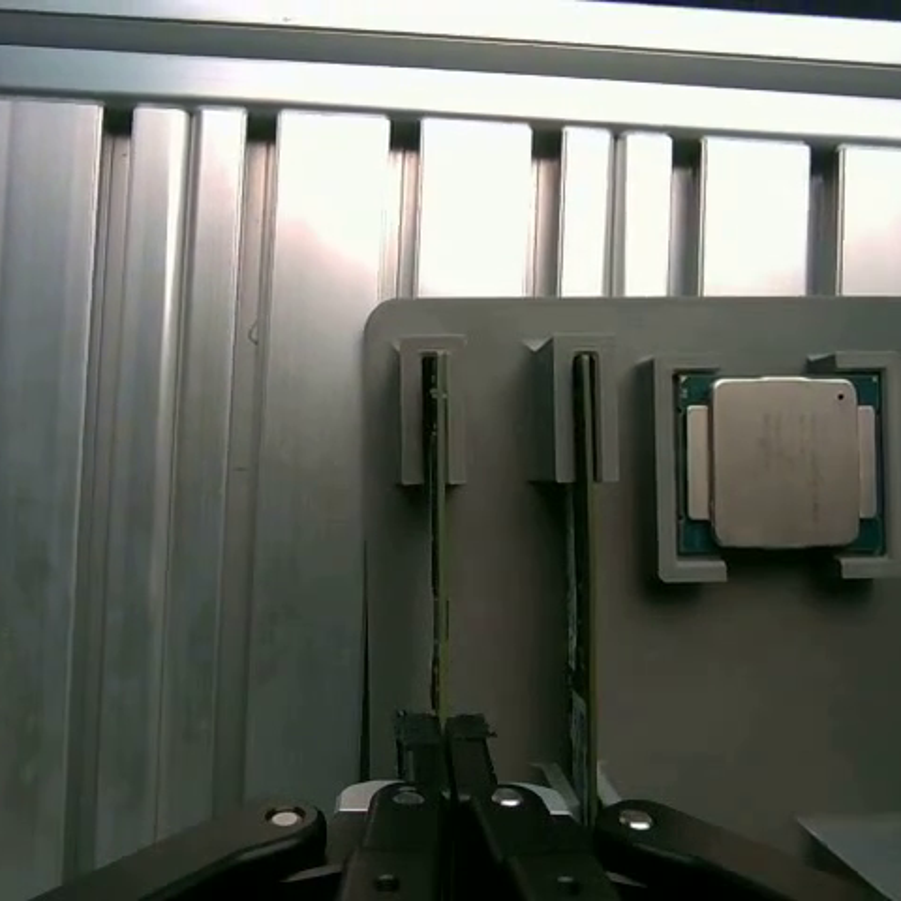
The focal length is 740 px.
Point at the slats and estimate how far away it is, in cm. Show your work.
Position in the image: (464, 209)
Edges: (474, 295), (480, 123)
Size in pixels = √((480 - 474)² + (295 - 123)²) = 172 px
Actual size ≈ 4.9 cm
Depth = focal length · actual size / size in pixels = 740 · 4.9 / 172 = 21.1 cm
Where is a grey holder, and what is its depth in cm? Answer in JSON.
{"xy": [744, 714], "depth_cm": 19.4}
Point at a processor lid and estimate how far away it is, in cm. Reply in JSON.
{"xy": [783, 462], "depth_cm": 18.1}
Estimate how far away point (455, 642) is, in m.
0.19
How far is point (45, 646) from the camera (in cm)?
19.8
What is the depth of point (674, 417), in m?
0.18
